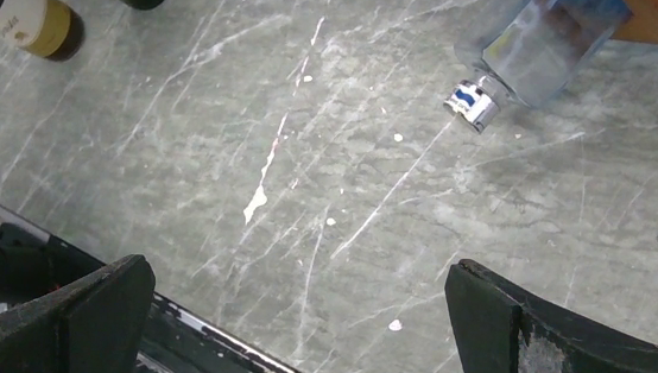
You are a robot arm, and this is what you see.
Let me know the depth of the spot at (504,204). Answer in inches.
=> 16.0
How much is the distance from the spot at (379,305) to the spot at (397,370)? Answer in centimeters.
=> 5.3
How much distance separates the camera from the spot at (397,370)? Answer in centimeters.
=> 41.4
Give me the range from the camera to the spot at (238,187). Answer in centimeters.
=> 50.9
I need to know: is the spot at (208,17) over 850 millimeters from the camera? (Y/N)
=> N
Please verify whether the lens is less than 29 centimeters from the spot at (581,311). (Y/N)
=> N
